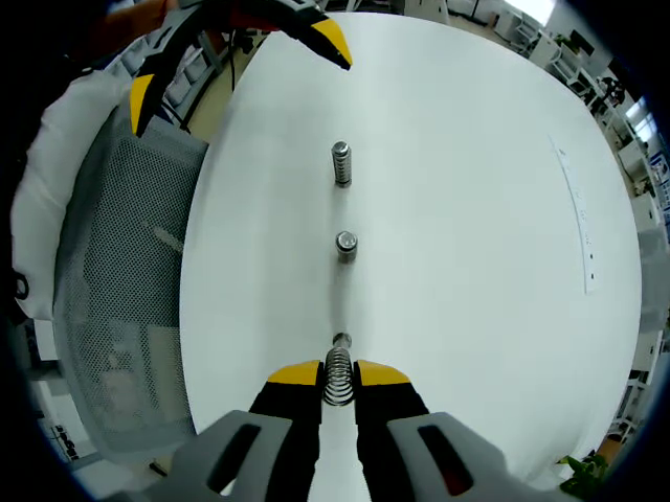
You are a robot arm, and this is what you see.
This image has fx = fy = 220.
Q: Depth of point x=206, y=338 from the viewer? In millimetres, please.
A: 201 mm
Q: Give me the difference in range between point x=389, y=111 and point x=220, y=340, the first being farther. In millimetres, please.
A: 33 mm
Q: I need to know which of point x=324, y=371 and point x=472, y=358 is farther from the camera.
A: point x=472, y=358
